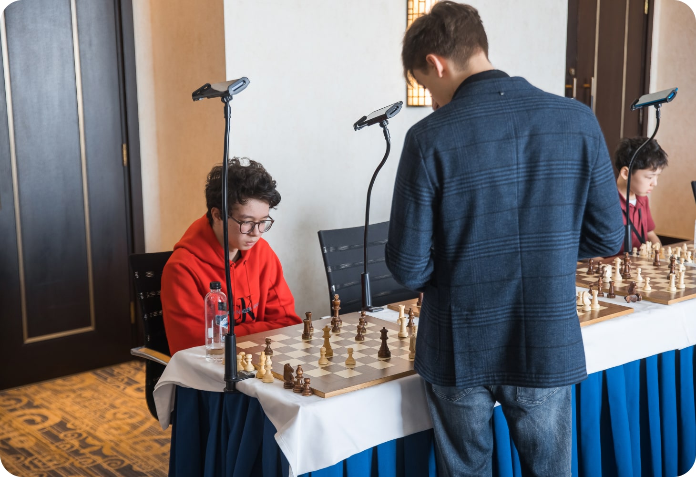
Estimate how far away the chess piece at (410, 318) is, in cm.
183.9
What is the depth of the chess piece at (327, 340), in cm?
167.0
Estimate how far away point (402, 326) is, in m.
1.787
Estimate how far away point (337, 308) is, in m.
2.000
